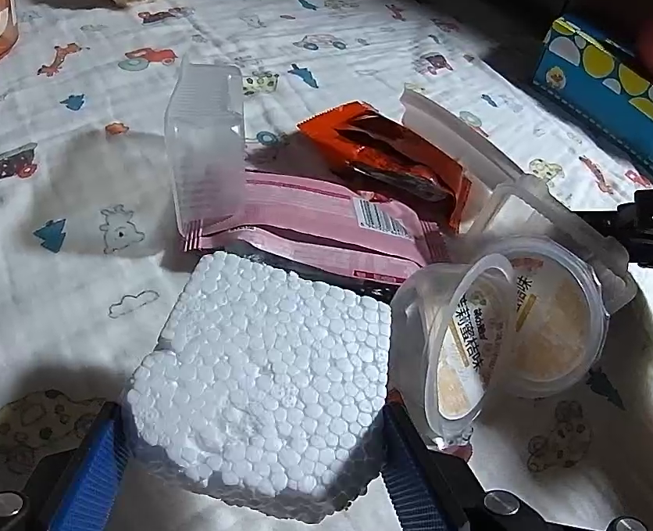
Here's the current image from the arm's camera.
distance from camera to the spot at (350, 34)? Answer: 41.7 cm.
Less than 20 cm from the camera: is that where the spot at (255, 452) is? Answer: Yes.
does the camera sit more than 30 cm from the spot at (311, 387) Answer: No.
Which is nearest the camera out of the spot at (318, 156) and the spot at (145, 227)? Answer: The spot at (145, 227).
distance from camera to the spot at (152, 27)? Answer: 34.1 cm.
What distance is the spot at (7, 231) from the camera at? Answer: 18.6 cm.
